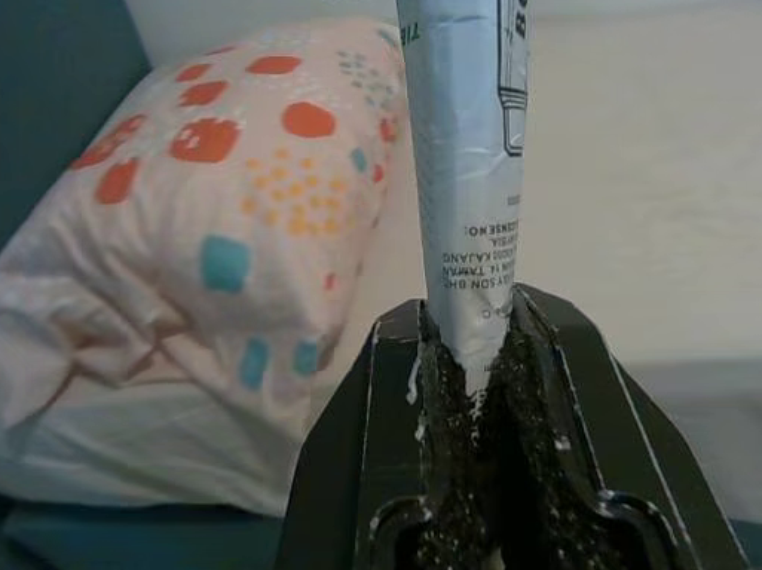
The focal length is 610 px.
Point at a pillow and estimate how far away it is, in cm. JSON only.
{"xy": [192, 253], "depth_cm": 53.3}
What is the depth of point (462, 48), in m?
0.07
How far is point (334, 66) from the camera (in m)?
0.73
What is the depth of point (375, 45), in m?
0.84
